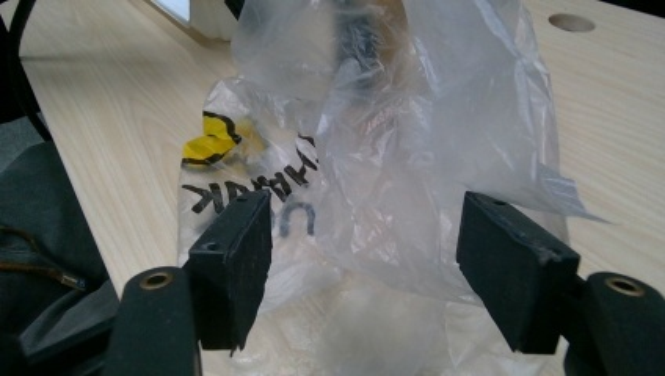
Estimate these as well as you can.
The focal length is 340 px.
* **camera-nearest of pixel (537, 246) and pixel (353, 301):** Pixel (537, 246).
* **camera depth of pixel (167, 253):** 206 millimetres.
* **estimated 3D distance, pixel (595, 207) to pixel (422, 309):** 143 millimetres.
